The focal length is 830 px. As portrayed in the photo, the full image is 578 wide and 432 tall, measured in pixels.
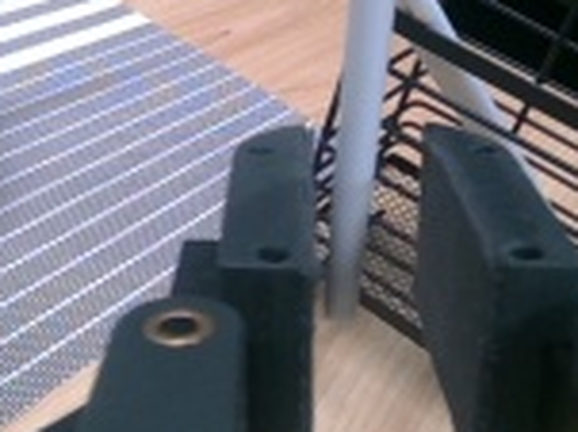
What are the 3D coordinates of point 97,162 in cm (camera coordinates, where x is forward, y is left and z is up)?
(35.2, 8.2, 2.3)

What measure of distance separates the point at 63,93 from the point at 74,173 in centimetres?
5.9

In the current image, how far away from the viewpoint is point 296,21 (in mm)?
490

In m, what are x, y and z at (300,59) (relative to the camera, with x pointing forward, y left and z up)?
(0.458, -0.006, 0.088)

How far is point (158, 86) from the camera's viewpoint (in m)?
0.406

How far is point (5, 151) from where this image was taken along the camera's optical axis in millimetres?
344

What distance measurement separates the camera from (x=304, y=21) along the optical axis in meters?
0.492

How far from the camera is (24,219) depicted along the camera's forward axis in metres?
0.316

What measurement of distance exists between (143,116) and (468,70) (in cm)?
19.8

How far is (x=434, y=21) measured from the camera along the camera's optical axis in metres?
0.226

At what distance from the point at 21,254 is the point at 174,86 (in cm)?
13.8

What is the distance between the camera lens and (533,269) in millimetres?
77

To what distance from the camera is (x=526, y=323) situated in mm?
79

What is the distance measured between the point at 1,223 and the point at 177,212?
0.069 m

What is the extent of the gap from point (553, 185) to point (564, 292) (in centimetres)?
36.1

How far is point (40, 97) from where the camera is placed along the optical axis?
14.80 inches

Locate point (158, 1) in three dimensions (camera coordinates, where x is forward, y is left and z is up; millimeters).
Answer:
(471, 75, 124)

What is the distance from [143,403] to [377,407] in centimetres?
23.7
